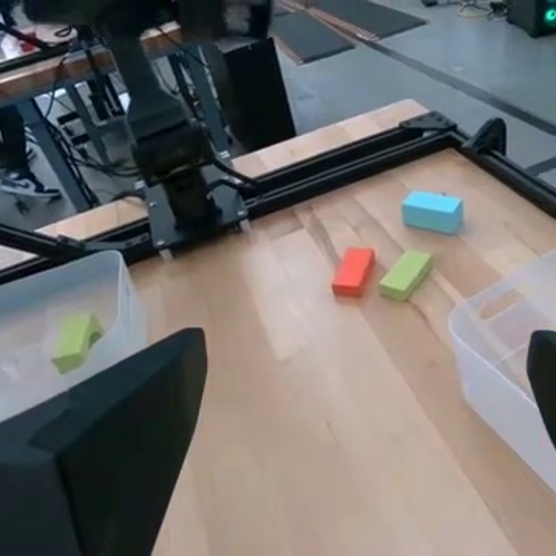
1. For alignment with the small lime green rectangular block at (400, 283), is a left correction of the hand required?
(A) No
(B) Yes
(A) No
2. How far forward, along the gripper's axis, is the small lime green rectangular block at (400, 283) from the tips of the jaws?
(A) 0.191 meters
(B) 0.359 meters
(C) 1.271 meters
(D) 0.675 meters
(B) 0.359 meters
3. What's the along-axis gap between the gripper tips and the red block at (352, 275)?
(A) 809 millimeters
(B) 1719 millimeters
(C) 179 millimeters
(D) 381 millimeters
(D) 381 millimeters
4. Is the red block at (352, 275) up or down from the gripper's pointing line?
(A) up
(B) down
(B) down
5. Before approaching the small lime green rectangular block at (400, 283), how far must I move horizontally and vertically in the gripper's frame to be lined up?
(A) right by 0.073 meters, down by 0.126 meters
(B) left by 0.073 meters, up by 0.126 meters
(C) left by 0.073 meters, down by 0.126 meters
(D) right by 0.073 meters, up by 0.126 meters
(A) right by 0.073 meters, down by 0.126 meters
